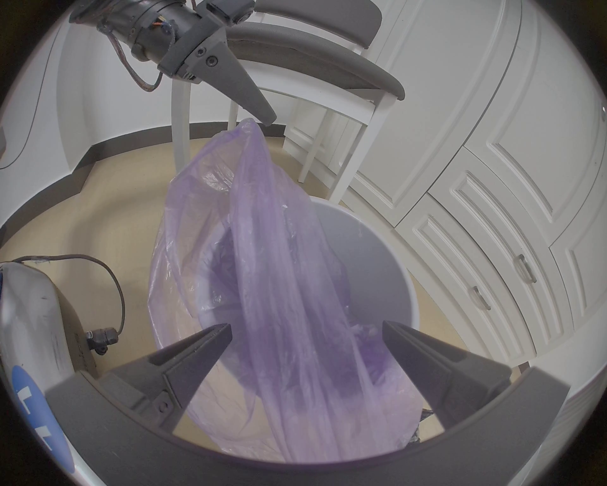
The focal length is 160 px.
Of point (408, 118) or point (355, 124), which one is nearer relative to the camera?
point (408, 118)

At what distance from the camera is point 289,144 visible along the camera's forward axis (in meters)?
0.860

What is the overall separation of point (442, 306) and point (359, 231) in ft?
1.910

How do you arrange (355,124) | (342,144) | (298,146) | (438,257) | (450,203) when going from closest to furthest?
(450,203) < (438,257) < (355,124) < (342,144) < (298,146)

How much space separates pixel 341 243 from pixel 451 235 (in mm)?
450

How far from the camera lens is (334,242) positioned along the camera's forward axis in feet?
0.780

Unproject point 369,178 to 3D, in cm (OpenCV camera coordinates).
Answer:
(25.3, -25.1, 57.7)

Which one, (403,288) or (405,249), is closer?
(403,288)

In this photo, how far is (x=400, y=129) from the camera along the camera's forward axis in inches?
16.61

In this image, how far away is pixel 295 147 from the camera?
83.4 cm

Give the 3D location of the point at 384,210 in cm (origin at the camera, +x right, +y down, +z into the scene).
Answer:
(30.7, -12.4, 57.2)

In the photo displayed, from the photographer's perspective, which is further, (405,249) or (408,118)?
(405,249)

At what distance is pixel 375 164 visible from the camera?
1.767 feet

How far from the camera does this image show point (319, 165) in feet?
2.469

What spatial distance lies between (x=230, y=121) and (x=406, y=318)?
744mm

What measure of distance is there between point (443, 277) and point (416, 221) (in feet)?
0.723

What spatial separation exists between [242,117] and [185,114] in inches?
32.34

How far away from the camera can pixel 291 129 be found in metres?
0.793

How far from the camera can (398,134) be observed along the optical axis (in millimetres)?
434

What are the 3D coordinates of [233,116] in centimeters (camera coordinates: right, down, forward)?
(-26.1, -47.0, 48.2)

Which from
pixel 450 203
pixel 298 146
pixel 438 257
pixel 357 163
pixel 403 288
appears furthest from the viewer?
pixel 298 146

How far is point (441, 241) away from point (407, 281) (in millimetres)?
424

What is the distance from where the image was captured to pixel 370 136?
24.9 centimetres
